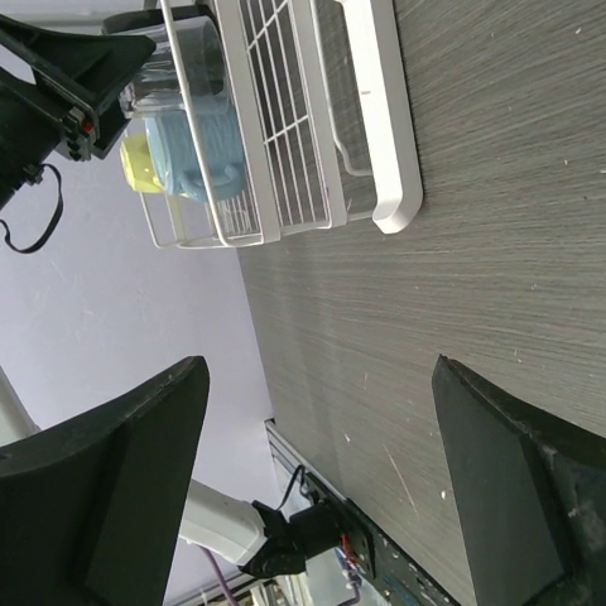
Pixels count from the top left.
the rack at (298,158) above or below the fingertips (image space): above
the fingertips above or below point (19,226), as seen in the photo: below
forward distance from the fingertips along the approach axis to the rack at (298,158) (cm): 37.6
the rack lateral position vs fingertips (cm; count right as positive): -2.8
